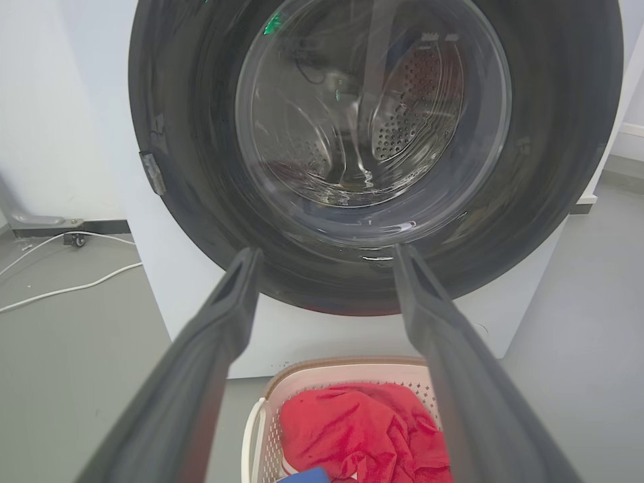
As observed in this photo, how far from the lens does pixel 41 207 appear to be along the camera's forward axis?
3.401 feet

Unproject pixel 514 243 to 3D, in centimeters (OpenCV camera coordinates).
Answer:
(23.3, 0.3, 38.4)

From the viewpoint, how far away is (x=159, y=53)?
297 millimetres

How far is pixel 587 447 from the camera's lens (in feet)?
1.66

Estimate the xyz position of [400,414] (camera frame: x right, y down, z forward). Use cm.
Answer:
(11.4, 25.2, 47.4)

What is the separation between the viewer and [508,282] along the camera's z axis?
1.666 ft

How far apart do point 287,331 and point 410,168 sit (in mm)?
318

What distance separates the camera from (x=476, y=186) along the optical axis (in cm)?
38.5

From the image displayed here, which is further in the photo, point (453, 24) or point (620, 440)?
point (620, 440)

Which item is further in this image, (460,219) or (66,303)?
(66,303)

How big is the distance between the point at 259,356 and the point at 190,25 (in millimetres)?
485

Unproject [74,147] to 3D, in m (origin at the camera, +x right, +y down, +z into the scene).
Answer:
(-0.696, -0.263, 0.938)

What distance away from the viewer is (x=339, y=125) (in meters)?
0.40

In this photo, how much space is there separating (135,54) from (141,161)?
0.10 m

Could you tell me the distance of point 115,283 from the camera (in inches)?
35.37

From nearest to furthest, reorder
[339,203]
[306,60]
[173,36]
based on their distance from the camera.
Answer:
[173,36]
[306,60]
[339,203]

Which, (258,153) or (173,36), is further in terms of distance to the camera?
(258,153)

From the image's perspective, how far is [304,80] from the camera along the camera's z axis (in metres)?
0.37

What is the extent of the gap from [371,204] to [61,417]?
2.153 feet

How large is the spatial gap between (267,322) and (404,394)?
0.24 meters

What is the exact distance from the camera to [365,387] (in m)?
0.50

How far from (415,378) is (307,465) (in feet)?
0.64

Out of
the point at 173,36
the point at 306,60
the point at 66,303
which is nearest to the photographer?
the point at 173,36
